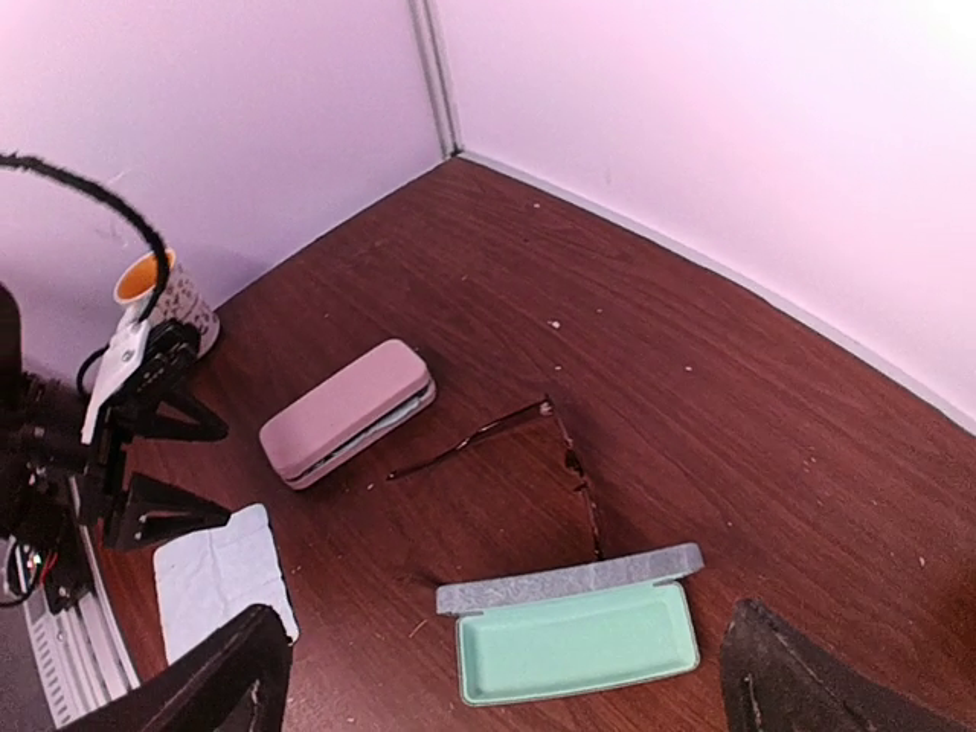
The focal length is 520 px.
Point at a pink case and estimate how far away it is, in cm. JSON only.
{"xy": [385, 388], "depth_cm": 44.4}
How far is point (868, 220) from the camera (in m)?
0.38
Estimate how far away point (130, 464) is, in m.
0.47
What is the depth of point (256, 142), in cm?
58.8
